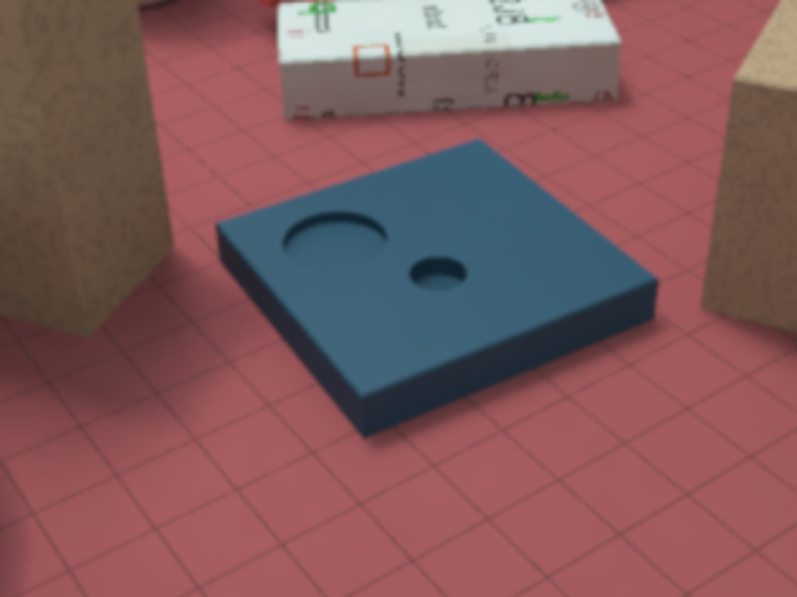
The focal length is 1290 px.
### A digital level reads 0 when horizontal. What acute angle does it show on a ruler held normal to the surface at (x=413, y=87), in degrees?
~0°

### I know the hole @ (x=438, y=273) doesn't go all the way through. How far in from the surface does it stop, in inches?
~0.2 inches

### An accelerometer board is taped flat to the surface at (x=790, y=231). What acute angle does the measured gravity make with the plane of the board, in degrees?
~0°

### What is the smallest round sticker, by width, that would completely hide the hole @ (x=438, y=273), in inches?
~0.6 inches

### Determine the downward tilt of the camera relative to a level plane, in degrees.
~37°

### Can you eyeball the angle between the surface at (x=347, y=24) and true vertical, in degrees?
~90°

